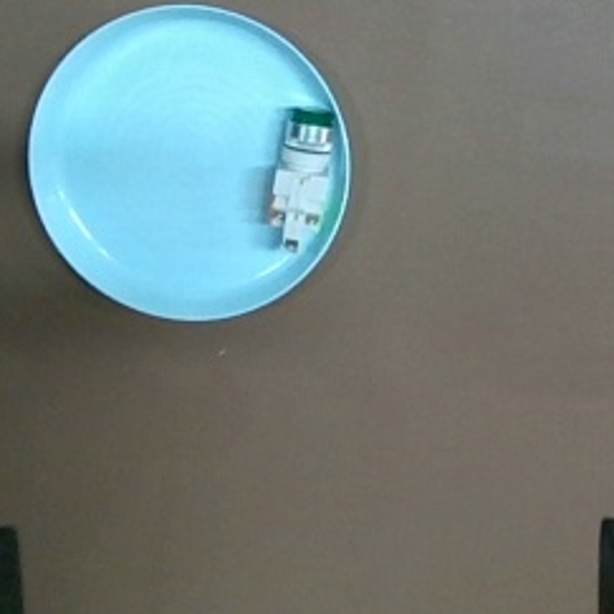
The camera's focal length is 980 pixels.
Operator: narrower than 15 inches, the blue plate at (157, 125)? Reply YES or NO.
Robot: YES.
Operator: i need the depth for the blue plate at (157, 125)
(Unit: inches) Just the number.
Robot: 22.5
